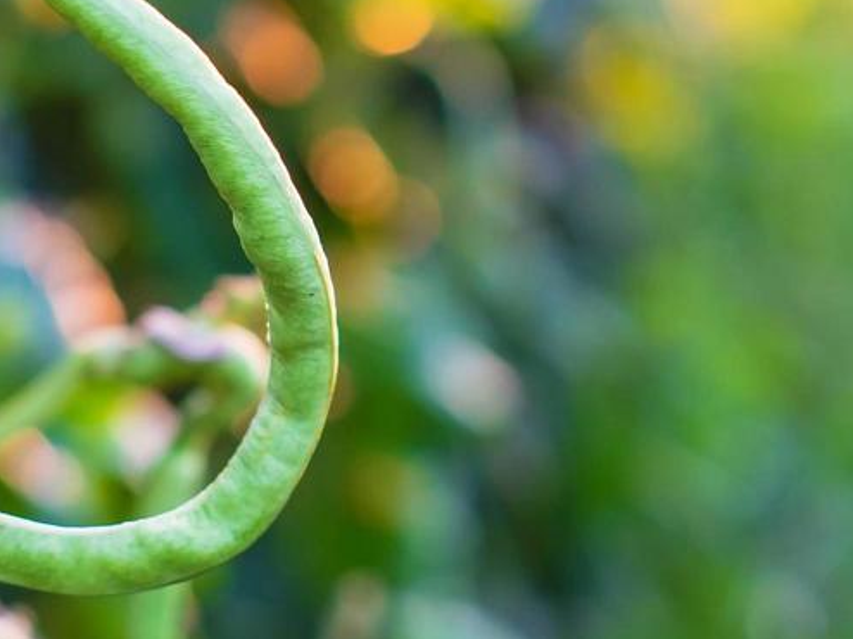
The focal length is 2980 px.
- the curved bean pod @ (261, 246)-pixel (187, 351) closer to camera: The curved bean pod @ (261, 246).
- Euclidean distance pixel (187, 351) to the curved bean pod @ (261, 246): 88 mm.
